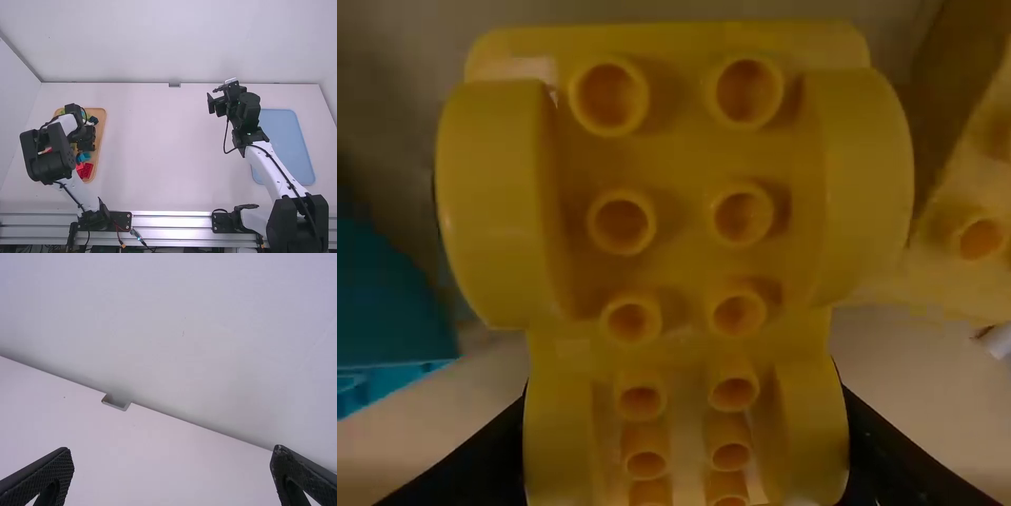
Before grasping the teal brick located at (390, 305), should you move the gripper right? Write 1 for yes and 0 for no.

0

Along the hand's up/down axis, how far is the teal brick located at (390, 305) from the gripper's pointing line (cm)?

3.3 up

